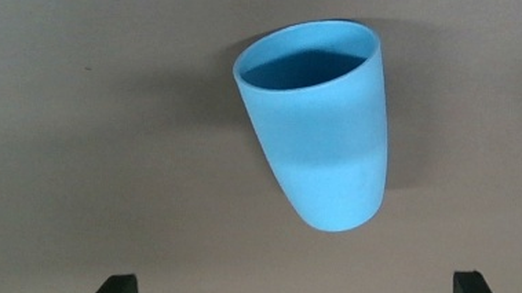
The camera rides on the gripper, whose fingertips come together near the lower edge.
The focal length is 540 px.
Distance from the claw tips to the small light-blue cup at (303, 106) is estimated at 10.9 cm.
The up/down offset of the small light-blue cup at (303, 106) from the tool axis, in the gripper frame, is 4.0 cm up.
